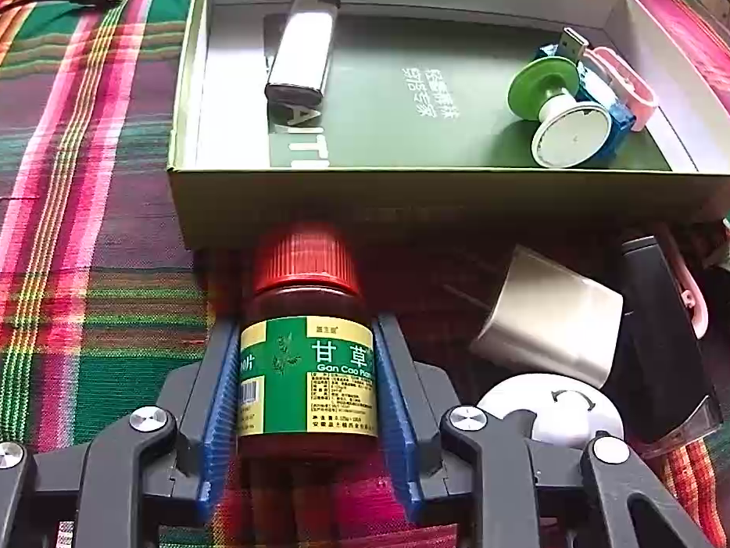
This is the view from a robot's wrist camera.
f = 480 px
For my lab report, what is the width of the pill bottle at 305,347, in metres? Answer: roughly 0.029 m
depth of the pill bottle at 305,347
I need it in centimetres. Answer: Roughly 9.6 cm.
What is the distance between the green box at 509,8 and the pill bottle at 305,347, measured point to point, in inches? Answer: It's about 8.9 in.
